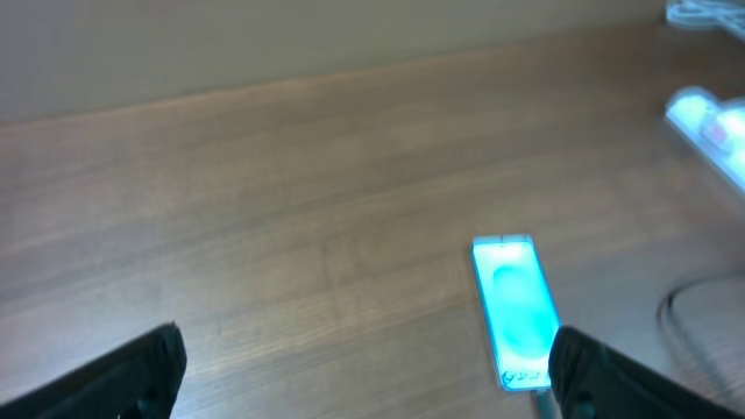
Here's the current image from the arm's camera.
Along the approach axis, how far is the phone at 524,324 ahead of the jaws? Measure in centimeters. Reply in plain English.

The forward offset of the phone at 524,324 from the gripper's fingertips along the gripper's pointing direction is 20.6 cm.

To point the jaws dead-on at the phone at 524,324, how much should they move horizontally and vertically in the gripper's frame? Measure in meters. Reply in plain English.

The sideways and vertical offset from the gripper's axis to the phone at 524,324 is 0.146 m to the right and 0.185 m down.

